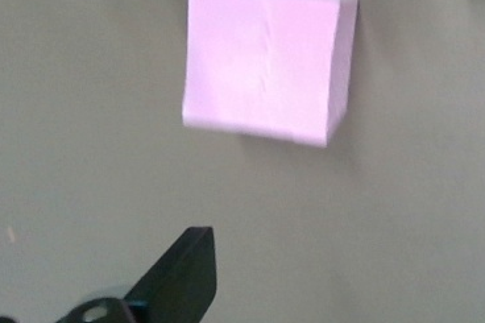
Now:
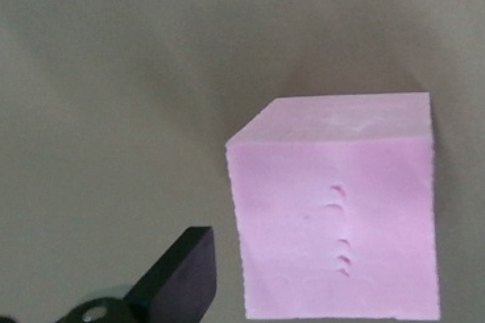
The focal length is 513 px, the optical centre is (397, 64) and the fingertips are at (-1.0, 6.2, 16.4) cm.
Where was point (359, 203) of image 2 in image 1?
[279, 42]
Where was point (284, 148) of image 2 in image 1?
out of view
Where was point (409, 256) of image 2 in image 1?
[309, 87]
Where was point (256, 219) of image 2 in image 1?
[202, 42]
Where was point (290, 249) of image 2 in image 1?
[223, 69]
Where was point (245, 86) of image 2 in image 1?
out of view
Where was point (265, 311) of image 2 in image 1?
[197, 114]
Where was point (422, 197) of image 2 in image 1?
[325, 43]
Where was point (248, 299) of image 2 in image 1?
[186, 102]
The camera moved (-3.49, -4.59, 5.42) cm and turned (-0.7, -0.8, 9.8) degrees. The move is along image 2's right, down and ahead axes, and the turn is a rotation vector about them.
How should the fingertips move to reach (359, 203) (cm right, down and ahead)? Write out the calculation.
Same point in image 1: (279, 42)
Lens distortion: small
With the camera's turn undone = (279, 42) rotated by (0.7, 0.8, -9.8) degrees = (284, 56)
Shift in y = 56 - 203 = -147 px
Pixels from centre = 56 - 64 = -8 px
Depth = (focal length * move down - pixels from centre * move ahead) / shift = (513 * (-4.59) - (-8) * 5.42) / (-147) = (-2354.67 - (-43.36)) / (-147) = -2311.31 / (-147) = 15.7 cm
Right of the camera = (x - centre x) * depth / focal length = (359 - 397) * 15.7 / 513 = -1.2 cm
Down from the camera = (y - centre y) * depth / focal length = (203 - 64) * 15.7 / 513 = 4.3 cm
From the fingertips = (right, down, depth) - fingertips = (-1.2, 4.3, 15.7) - (-1.0, 6.2, 16.4) = (-0.2, -1.9, -0.7) cm
Between the fingers? no
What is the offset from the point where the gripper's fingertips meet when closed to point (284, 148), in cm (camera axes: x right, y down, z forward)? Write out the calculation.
Same point in image 1: out of view, so can't triangulate
Depth by eye ~ 15.2 cm
Right of the camera = (x - centre x) * depth / focal length = (284 - 397) * 15.2 / 513 = -3.3 cm
Down from the camera = (y - centre y) * depth / focal length = (148 - 64) * 15.2 / 513 = 2.5 cm
From the fingertips = (right, down, depth) - fingertips = (-3.3, 2.5, 15.2) - (-1.0, 6.2, 16.4) = (-2.3, -3.7, -1.2) cm
Between the fingers? no
